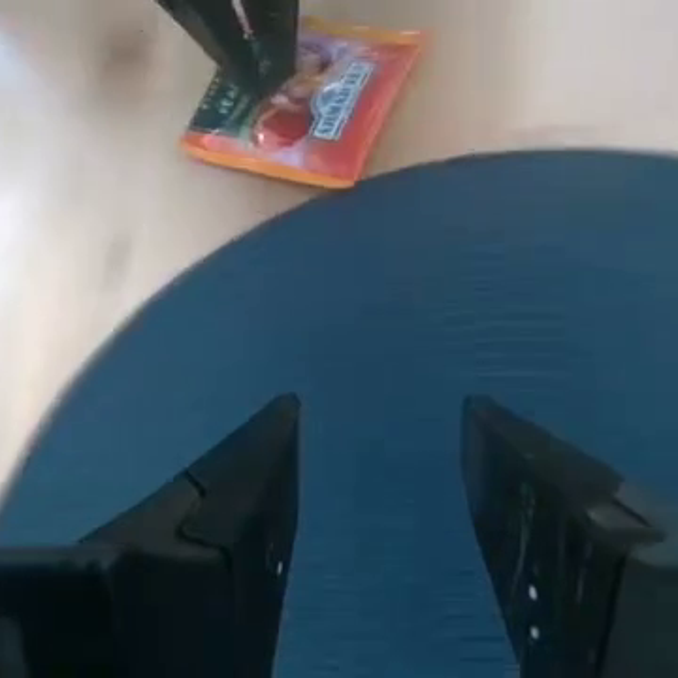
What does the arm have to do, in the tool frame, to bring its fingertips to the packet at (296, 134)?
left: 2.1 centimetres; up: 4.8 centimetres; forward: 13.0 centimetres
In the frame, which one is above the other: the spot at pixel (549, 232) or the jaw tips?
the spot at pixel (549, 232)
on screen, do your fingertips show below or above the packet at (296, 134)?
below
